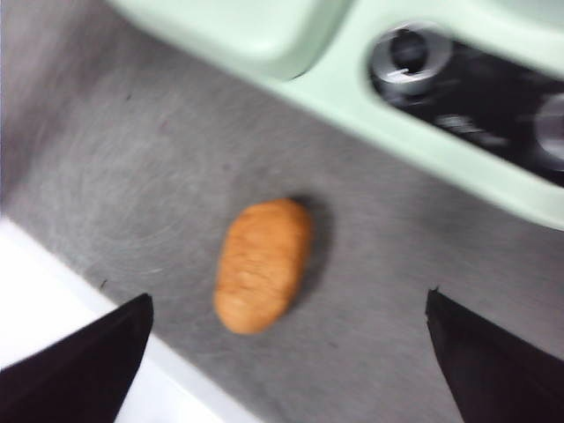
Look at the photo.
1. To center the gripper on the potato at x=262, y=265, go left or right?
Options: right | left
left
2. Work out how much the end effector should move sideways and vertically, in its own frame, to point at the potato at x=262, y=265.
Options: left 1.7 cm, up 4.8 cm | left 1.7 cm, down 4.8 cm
left 1.7 cm, down 4.8 cm
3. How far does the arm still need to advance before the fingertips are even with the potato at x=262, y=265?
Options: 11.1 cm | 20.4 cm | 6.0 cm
11.1 cm
